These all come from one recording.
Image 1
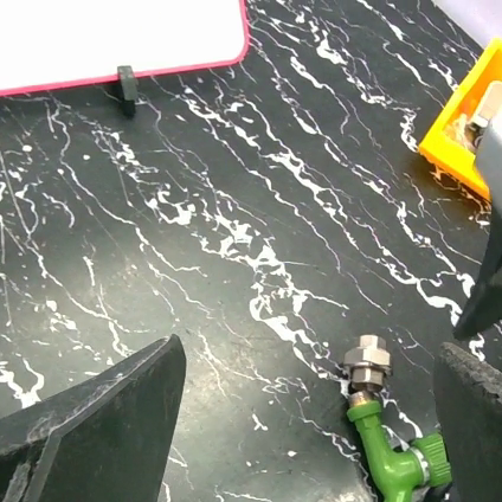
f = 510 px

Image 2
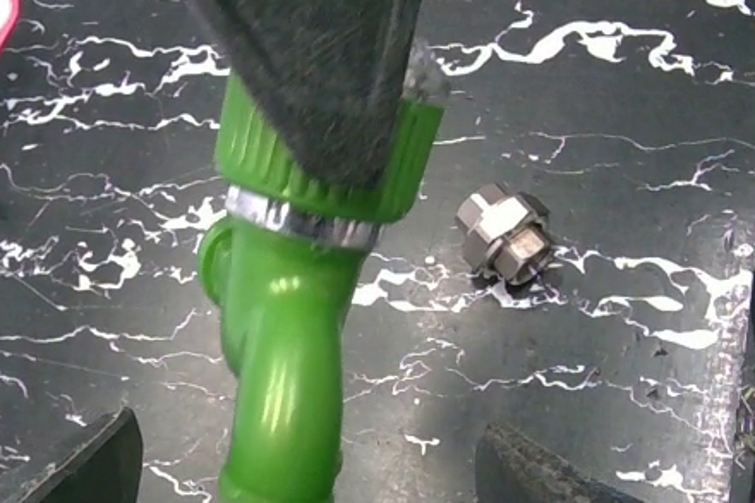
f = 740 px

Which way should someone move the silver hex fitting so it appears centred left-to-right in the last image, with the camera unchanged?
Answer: Left
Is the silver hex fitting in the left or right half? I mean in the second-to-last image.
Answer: Right
